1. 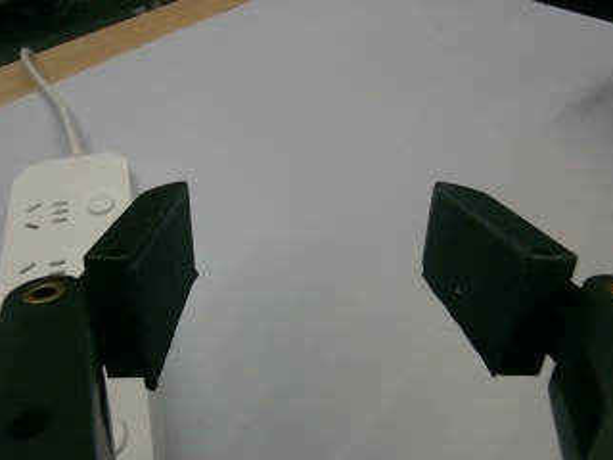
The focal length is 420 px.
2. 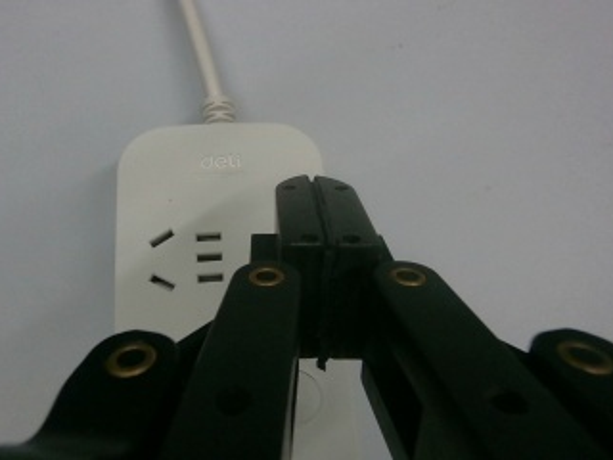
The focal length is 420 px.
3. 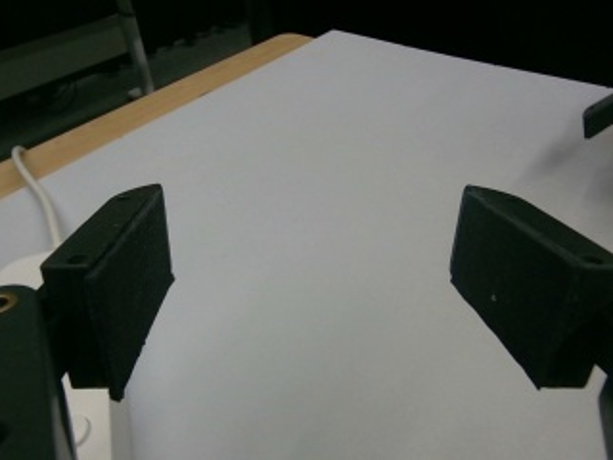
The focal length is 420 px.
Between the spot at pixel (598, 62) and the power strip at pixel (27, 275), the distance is 82.4 cm.
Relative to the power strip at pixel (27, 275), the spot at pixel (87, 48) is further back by 137.6 cm.
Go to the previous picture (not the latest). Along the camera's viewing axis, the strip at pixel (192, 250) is 12.7 cm out.
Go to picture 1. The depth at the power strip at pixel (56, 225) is 21.7 cm.
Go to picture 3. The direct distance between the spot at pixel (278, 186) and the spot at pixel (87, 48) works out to 167.6 cm.
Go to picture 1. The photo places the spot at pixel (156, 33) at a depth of 46.2 cm.
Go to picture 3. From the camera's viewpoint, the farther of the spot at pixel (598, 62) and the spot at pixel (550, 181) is the spot at pixel (598, 62).
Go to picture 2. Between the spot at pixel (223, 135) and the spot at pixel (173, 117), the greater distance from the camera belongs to the spot at pixel (173, 117).
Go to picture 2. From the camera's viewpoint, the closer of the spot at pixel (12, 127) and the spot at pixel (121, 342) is the spot at pixel (121, 342).
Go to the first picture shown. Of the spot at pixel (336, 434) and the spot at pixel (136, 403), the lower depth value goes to the spot at pixel (136, 403).
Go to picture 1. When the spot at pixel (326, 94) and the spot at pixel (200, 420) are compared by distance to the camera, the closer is the spot at pixel (200, 420).
